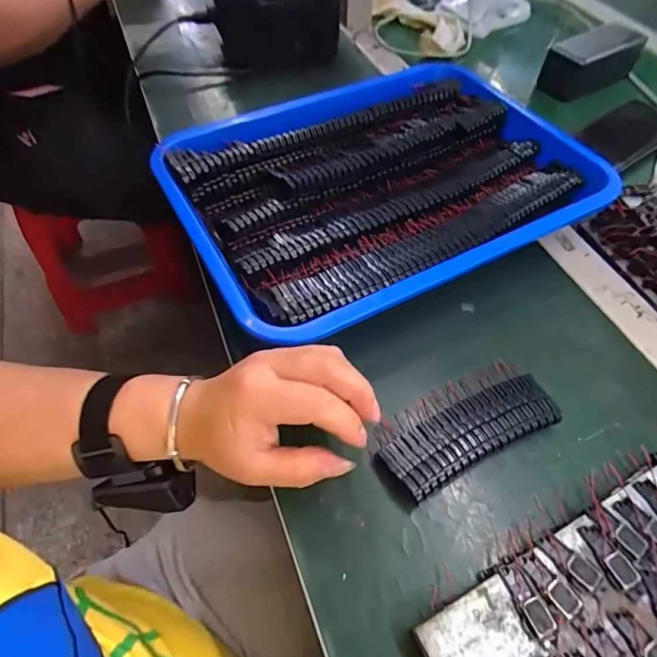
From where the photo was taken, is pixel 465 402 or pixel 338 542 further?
pixel 465 402

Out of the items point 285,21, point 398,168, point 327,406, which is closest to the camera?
point 327,406

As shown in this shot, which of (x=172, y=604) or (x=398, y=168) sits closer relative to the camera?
(x=172, y=604)

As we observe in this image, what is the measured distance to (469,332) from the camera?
37.0 cm

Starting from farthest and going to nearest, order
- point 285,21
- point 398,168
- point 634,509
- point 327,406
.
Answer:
point 285,21, point 398,168, point 634,509, point 327,406

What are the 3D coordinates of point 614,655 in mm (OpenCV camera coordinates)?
(141, 161, 233)

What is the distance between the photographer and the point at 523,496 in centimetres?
29.4

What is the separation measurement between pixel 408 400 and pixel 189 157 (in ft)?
0.953

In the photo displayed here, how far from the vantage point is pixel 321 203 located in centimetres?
41.3

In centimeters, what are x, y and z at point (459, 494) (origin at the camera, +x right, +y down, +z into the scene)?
(8.2, 10.4, 29.5)

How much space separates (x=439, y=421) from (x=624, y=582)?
0.417ft

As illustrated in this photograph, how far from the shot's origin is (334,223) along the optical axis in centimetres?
38.9

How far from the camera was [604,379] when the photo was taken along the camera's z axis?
34.5 centimetres

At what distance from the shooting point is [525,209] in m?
0.400

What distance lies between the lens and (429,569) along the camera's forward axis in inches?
10.56

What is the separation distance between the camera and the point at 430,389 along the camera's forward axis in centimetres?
33.8

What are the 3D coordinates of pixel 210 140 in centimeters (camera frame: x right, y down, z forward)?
(-11.7, -18.5, 45.4)

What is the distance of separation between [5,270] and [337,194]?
1541 millimetres

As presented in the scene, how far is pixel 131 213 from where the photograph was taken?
39.05 inches

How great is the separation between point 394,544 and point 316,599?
54 millimetres

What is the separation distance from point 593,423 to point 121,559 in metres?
0.418

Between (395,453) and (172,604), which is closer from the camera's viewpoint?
(395,453)

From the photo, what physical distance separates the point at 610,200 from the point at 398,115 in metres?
0.209
